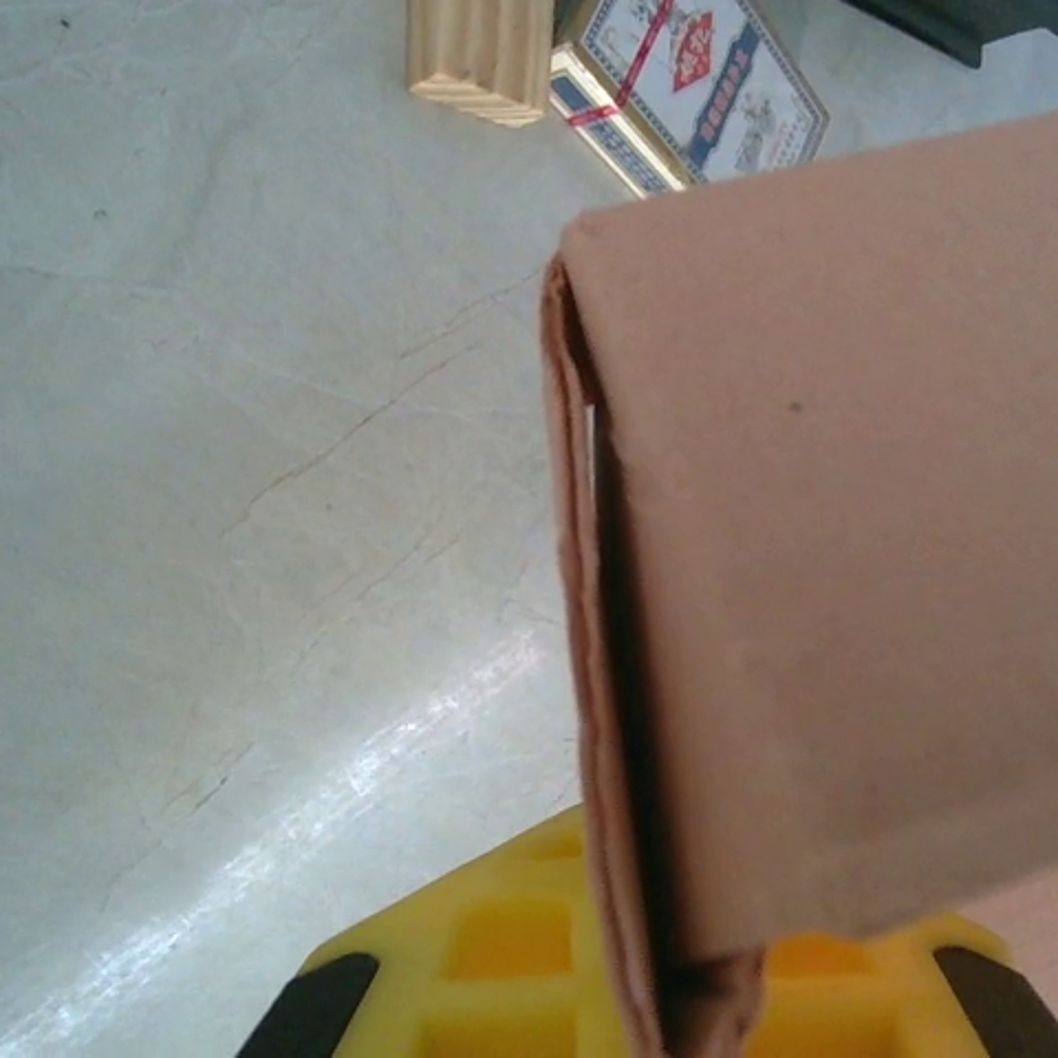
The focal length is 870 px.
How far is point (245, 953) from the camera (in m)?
0.189
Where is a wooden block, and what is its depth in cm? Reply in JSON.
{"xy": [477, 54], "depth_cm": 18.3}
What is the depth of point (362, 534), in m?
0.195
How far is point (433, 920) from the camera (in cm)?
6.7
